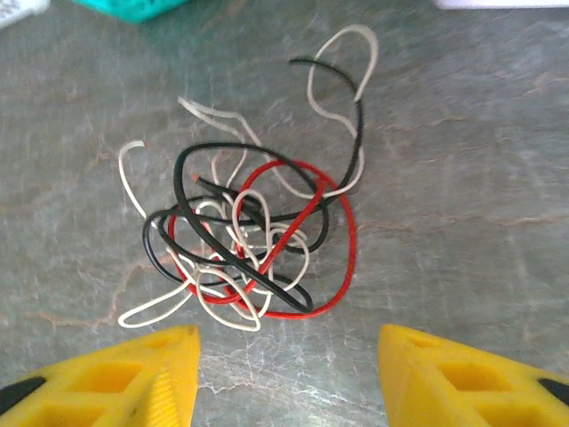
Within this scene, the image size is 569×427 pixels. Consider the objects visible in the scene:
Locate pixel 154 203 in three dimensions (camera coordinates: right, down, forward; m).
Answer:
(-0.094, -0.005, 0.243)

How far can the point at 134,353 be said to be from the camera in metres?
0.073

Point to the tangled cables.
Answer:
(250, 250)

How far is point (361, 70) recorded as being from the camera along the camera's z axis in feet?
0.661

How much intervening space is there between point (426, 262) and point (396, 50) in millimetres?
119

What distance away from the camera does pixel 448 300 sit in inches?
6.73

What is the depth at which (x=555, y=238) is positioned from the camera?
15.9cm

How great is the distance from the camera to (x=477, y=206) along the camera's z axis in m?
0.171

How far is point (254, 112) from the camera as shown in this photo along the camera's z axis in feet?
0.732

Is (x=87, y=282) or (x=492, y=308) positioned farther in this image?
(x=87, y=282)

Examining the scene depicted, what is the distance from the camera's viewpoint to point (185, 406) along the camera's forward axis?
0.082m

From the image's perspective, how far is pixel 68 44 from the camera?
0.297 metres

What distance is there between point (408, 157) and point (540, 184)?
0.202 feet

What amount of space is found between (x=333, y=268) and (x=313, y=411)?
7.8cm

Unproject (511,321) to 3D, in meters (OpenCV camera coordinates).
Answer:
(0.104, 0.052, 0.161)

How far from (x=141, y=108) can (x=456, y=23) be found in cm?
21.4

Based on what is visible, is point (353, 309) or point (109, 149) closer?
point (353, 309)

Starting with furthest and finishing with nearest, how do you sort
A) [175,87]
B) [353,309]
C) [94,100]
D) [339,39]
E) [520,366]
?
1. [94,100]
2. [175,87]
3. [339,39]
4. [353,309]
5. [520,366]
